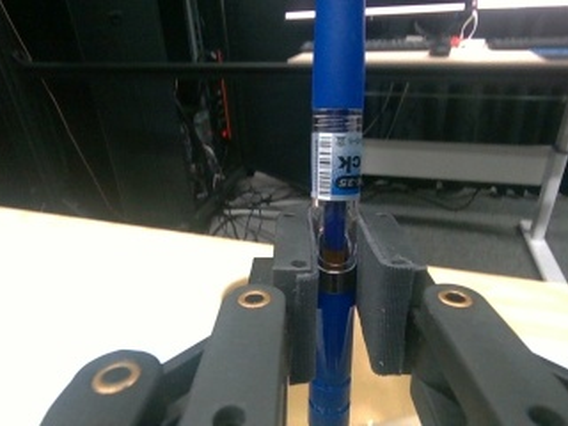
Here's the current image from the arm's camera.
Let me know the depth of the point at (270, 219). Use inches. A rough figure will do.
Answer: ~67 in
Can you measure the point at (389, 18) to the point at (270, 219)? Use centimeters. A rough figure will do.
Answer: ~90 cm
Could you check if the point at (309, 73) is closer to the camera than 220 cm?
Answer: Yes
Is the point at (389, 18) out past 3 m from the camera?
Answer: No
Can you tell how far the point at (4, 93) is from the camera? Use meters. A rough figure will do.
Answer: ~1.08 m
